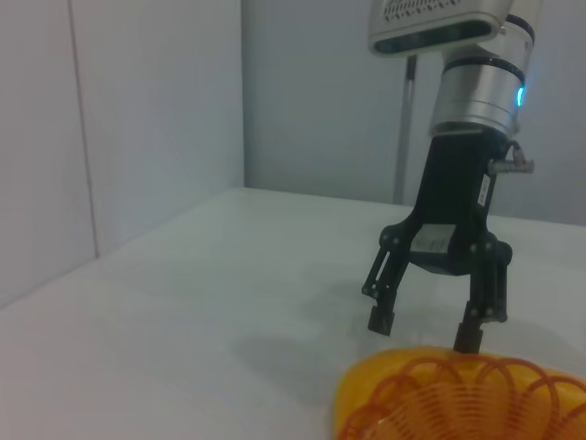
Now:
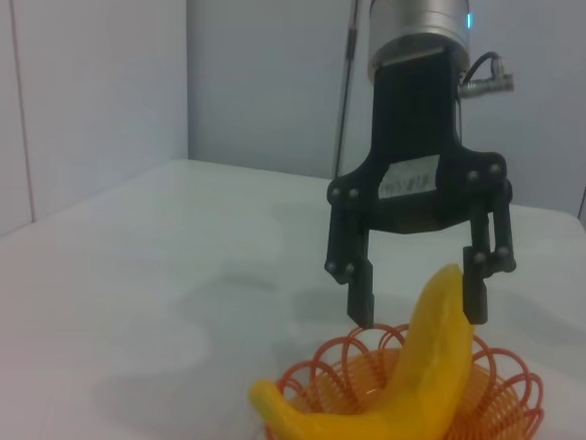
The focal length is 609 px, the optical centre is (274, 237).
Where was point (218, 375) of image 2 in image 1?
[293, 419]
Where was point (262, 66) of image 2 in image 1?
[319, 92]
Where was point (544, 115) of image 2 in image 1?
out of view
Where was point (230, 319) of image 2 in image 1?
[301, 357]
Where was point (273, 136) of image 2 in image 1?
[331, 162]
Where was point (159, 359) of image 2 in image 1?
[230, 401]
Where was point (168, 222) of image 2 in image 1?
[229, 253]
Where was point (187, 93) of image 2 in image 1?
[243, 122]
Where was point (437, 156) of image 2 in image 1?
moved
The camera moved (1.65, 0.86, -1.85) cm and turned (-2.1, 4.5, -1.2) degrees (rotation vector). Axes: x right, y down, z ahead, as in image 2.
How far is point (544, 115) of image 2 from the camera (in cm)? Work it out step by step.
Match in image 1: out of view, so can't triangulate
Depth ≈ 80.4 cm
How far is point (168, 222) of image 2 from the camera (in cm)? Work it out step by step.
Match in image 1: (229, 253)
Lens distortion: small
Without the rotation = (229, 253) rotated by (2.1, -4.5, 1.2) degrees = (180, 229)
Parallax in x = 180 − 168 = 12 px
Pixels from centre = 180 − 274 = -94 px
Depth = (focal length × move right − pixels from centre × move ahead) ÷ parallax = (609 × 1.65 − (-94) × (-1.85)) ÷ 12 = (1004.85 − 173.9) ÷ 12 = 830.95 ÷ 12 = 69.2 cm
